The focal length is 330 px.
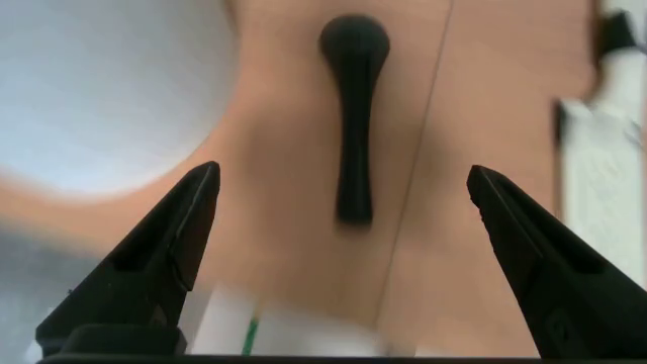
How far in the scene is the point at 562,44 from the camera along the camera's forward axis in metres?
0.242

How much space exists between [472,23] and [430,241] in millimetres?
169

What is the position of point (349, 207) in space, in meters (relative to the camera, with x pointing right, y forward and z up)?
(0.015, 0.190, -0.015)

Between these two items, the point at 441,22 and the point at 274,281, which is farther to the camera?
the point at 441,22

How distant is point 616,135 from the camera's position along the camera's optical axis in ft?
0.681

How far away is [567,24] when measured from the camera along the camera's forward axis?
0.248m

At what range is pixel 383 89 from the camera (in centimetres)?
22.6

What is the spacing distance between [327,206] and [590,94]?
0.200 meters

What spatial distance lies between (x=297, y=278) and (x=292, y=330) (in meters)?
0.028

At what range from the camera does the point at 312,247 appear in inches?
7.65

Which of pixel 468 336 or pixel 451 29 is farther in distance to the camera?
pixel 451 29

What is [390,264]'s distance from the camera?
0.193 metres

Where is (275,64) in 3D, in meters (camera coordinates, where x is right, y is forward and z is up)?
(-0.032, 0.227, 0.080)

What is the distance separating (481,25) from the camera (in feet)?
0.811

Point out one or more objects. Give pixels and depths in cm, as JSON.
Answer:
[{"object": "small black spoon", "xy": [354, 122], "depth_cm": 19.5}]

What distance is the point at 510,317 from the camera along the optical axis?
18.7 cm

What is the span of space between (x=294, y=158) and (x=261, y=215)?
4.1 cm
